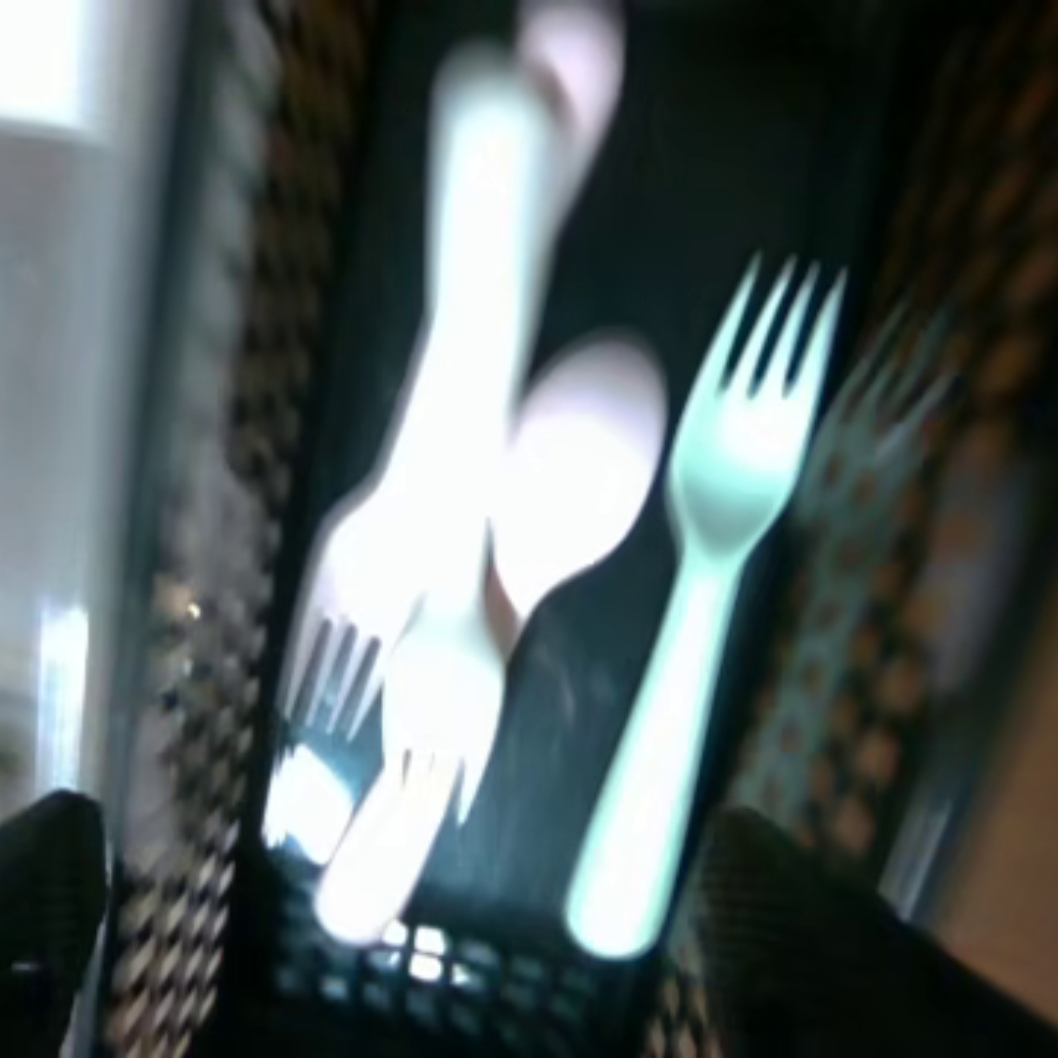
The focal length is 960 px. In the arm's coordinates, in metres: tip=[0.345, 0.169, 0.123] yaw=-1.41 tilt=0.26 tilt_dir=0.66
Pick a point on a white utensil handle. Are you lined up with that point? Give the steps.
White utensil handle: pixel (624, 868)
Going straight down, the gripper lands at: (470, 572)
Error right in the picture ≈ 0.037 m
Error up in the picture ≈ -0.071 m
Picture right, in the arm's axes = (cos(yaw), sin(yaw)) = (cos(-1.41), sin(-1.41)) = (0.160, -0.987)
Picture up, in the arm's axes = (-sin(yaw), cos(yaw)) = (0.987, 0.160)
Move = error right × picture right + error up × picture up = 0.037 × (0.160, -0.987) + (-0.071) × (0.987, 0.160) = (-0.064, -0.048) m
Goal = tip + move = (0.345, 0.169) + (-0.064, -0.048) = (0.281, 0.121) m
Distance to move = √((-0.064)² + (-0.048)²) = 0.080 m
Lined up (within 0.02 m)? 0.080 ≥ 0.02, so no
